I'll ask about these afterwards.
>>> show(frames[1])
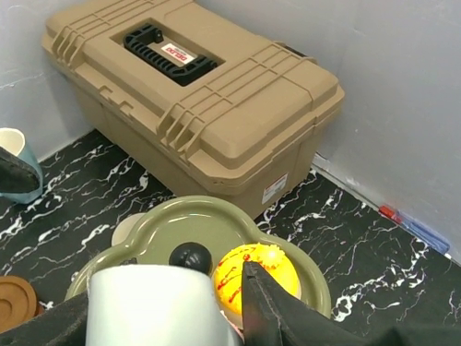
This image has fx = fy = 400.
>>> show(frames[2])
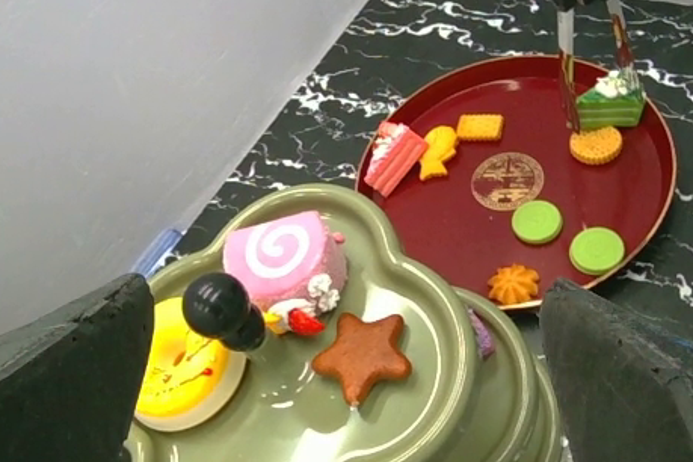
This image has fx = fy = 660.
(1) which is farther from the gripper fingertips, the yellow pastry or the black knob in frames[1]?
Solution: The yellow pastry
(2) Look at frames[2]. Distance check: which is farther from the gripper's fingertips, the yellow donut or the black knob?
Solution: The yellow donut
